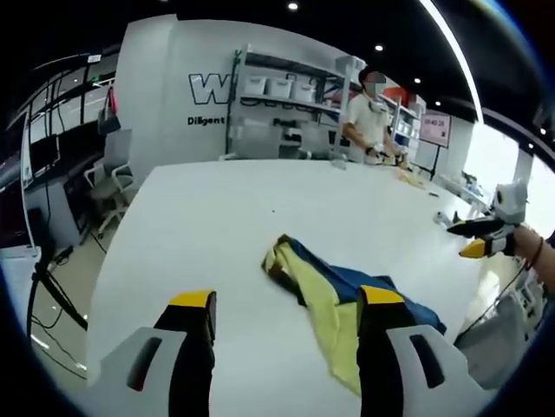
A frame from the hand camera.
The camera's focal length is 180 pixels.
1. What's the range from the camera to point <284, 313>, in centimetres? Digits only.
26.8
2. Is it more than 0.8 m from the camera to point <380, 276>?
No.
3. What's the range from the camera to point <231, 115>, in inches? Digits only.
89.8
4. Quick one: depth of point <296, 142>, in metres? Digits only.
2.272
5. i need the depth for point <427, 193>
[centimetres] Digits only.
104.5
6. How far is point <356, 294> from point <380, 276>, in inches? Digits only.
4.6
